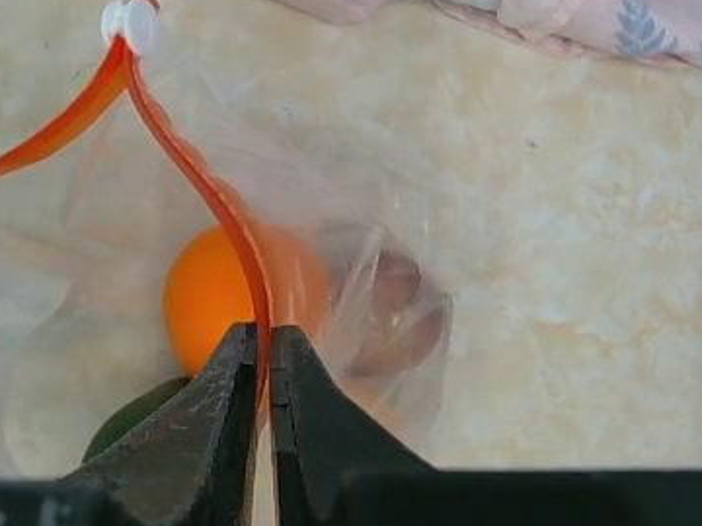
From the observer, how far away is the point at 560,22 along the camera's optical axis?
16.06 inches

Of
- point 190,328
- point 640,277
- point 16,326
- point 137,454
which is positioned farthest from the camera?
point 640,277

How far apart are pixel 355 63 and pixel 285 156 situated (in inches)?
2.65

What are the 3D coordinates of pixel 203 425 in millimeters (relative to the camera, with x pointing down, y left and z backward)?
(20, 18, -92)

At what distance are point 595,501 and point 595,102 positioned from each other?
17.63 inches

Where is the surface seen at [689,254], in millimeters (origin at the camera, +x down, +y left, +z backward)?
(-6, -193, -454)

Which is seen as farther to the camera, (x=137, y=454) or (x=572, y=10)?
(x=572, y=10)

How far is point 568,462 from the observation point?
16.62 inches

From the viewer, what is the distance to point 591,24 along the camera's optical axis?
41.3cm

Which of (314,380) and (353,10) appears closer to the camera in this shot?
(314,380)

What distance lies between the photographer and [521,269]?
42.8cm

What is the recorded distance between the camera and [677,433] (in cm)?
44.0

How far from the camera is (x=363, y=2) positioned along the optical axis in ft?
1.336

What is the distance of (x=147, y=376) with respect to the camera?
37.2 cm

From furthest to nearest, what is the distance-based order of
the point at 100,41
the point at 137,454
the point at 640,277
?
the point at 640,277 → the point at 100,41 → the point at 137,454

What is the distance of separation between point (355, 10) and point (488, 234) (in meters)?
0.141

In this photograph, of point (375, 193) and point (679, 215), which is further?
point (679, 215)

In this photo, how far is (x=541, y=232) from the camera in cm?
43.3

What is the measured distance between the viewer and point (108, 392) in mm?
367

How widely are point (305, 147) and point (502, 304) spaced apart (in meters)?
0.136

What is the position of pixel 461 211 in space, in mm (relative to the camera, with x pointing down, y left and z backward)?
(-28, -59, -423)

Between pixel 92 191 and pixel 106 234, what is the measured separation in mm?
23

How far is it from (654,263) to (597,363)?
2.66 inches
